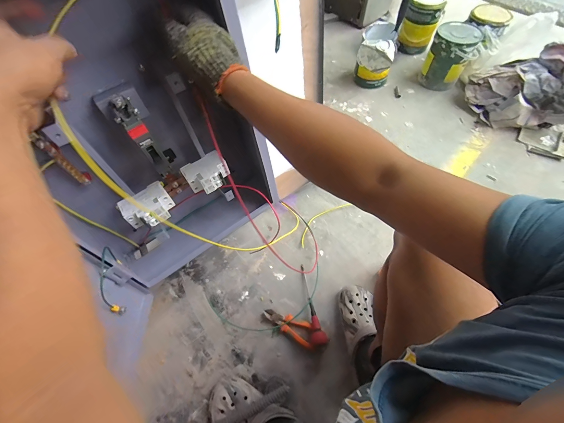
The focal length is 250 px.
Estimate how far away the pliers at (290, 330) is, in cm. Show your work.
Opposite edges: (263, 312), (313, 346)
Actual size across the line of sight ≈ 16.2 cm
Size in the image = sqrt((313 - 263)^2 + (346 - 312)^2) = 60 px
Depth = focal length * actual size / size in the image = 250 * 16.2 / 60 = 67.5 cm
